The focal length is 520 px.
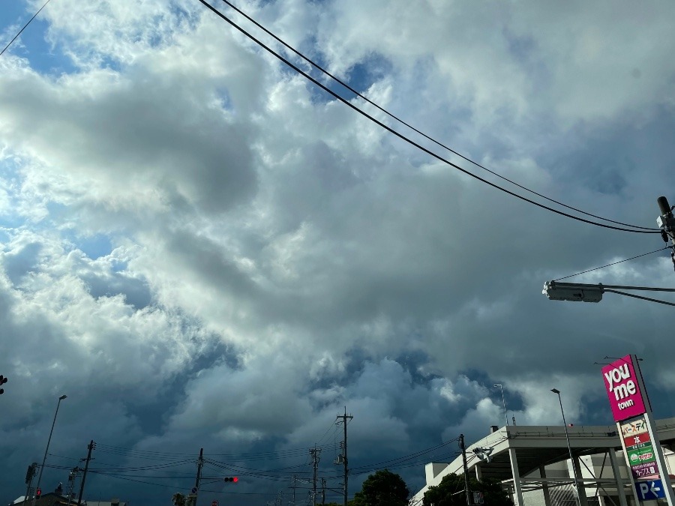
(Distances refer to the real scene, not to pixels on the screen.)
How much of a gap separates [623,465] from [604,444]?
20.2 m

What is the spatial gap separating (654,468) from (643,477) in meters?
1.07

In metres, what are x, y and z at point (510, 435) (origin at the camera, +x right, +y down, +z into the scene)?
(17.75, 18.72, 53.44)

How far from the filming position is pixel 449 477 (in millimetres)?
56312

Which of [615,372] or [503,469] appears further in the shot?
[503,469]

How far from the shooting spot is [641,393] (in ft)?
85.0

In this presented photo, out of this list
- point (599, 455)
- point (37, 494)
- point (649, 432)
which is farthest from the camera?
point (599, 455)

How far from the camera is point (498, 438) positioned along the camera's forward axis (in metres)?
55.7

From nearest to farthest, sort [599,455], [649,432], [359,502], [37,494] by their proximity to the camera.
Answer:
[649,432] < [37,494] < [359,502] < [599,455]

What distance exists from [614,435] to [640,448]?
3565 centimetres

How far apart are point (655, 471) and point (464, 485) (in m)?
31.4

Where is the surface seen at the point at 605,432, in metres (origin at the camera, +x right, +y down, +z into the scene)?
(29.98, 20.04, 58.19)

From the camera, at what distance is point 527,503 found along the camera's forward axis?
7775 centimetres

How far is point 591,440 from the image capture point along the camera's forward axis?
55.5 metres

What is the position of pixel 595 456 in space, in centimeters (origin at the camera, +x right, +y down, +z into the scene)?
(3637, 2872, 7325)

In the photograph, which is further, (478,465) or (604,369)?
(478,465)

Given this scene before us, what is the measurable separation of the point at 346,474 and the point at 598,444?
2972 cm

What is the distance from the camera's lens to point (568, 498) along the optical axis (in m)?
70.9

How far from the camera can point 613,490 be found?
68.8 m

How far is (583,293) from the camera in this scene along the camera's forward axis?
1502cm

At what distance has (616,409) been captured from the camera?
90.7 ft

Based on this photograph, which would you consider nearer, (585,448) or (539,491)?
(585,448)

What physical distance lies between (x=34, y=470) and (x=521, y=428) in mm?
52356
